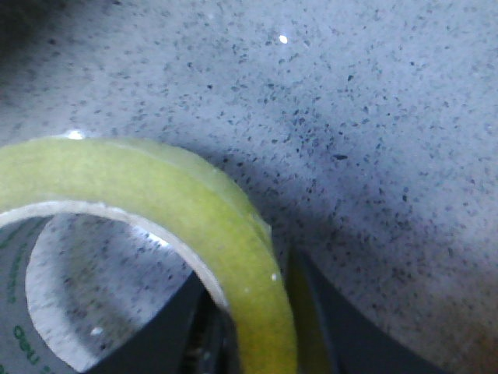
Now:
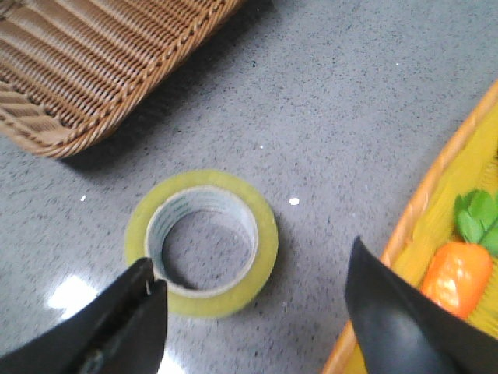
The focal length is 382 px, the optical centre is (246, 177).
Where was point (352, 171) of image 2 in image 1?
[462, 92]
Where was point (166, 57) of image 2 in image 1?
out of view
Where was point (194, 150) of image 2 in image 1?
[146, 47]
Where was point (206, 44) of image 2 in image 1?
out of view
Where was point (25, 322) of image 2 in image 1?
out of view
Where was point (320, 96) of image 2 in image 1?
out of view
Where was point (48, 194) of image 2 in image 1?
out of view
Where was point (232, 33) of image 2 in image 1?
out of view
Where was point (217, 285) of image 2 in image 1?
hidden
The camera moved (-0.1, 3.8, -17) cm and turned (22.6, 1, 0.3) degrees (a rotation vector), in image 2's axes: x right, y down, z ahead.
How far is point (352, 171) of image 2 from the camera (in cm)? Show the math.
In image 1: (462, 92)
Lens distortion: small
Corrected for the turn = (462, 92) rotated by (-22.6, -1, -0.3) degrees = (451, 244)
Parallax in x = 451 - 352 = 99 px
Pixels from centre = 451 - 246 = 205 px
Depth = (focal length × move right - pixels from centre × move ahead) / parallax = (382 × (-0.1) - 205 × (-17)) / 99 = (-38.2 - (-3485)) / 99 = 3446.8 / 99 = 34.8 cm
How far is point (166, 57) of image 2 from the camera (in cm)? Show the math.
In image 1: out of view, so can't triangulate
Estimated depth ≈ 31.6 cm
